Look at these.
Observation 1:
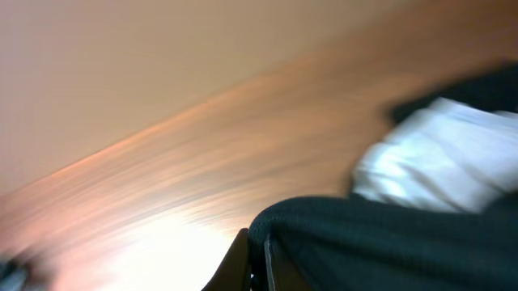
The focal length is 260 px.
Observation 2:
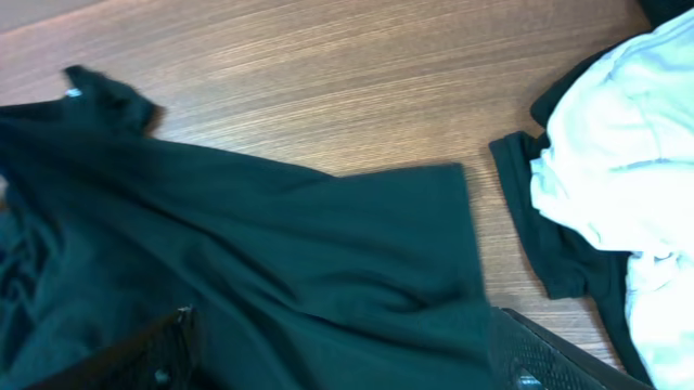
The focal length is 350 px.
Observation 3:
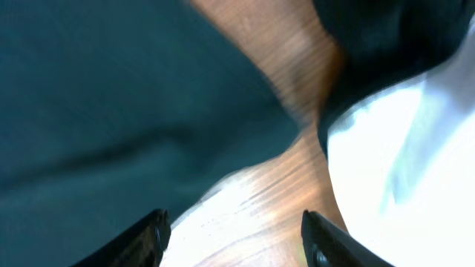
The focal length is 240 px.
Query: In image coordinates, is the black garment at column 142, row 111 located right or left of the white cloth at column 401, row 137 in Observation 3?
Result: left
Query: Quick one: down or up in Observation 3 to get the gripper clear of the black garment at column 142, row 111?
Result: down
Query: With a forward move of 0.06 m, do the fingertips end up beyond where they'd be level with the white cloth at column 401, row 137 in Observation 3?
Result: nope
